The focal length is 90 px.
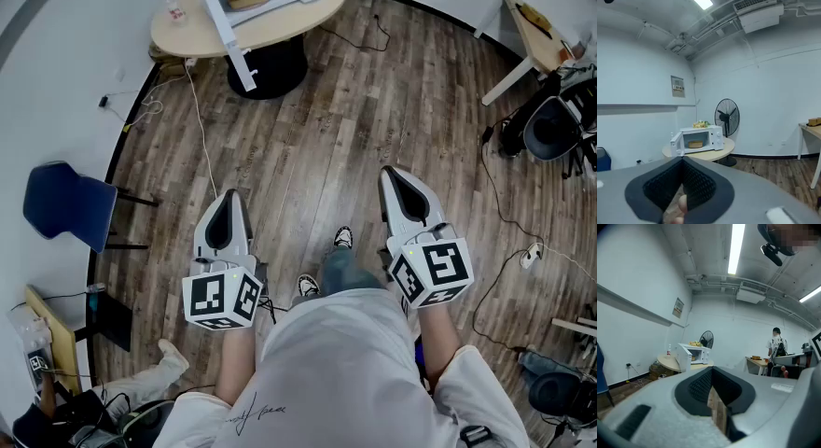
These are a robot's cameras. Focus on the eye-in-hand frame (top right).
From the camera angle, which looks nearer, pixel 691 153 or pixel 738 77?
pixel 691 153

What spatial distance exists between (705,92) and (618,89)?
2051mm

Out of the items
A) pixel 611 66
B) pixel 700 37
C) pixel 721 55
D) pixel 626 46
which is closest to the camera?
pixel 611 66

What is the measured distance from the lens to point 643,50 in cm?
133.5

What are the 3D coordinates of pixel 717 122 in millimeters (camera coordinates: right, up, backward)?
(205, -241, -2075)

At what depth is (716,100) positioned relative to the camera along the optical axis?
7.787 feet

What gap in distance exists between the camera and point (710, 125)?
1.109m

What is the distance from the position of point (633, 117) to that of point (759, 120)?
99.89 inches

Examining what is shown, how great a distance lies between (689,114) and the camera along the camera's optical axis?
2.414m

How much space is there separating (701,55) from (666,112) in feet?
6.440

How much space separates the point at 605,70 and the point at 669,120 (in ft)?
5.359

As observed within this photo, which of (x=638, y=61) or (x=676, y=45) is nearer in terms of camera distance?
(x=638, y=61)

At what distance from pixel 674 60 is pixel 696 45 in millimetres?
813

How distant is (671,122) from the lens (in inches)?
77.32

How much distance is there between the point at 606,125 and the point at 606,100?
40.9 centimetres

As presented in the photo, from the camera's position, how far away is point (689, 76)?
8.293 feet

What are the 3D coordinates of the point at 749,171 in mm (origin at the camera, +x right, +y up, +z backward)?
(808, -1100, -1538)

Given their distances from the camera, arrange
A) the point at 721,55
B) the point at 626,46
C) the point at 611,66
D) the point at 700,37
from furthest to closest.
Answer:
the point at 721,55, the point at 700,37, the point at 626,46, the point at 611,66

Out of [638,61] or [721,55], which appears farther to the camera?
[721,55]

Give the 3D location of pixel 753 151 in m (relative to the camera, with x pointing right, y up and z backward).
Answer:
(1.066, -0.898, -2.024)

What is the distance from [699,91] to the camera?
259.6 cm

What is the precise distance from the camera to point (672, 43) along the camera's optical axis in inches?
67.84

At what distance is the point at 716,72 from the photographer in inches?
91.95
